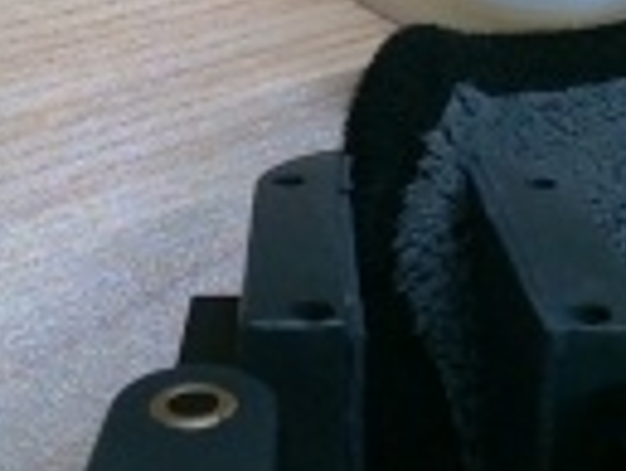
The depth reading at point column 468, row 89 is 0.121 m.
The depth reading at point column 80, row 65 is 0.124 m.
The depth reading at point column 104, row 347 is 0.108 m.
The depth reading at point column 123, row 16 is 0.130 m.
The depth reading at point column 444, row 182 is 0.102 m.
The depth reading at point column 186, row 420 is 0.069 m.
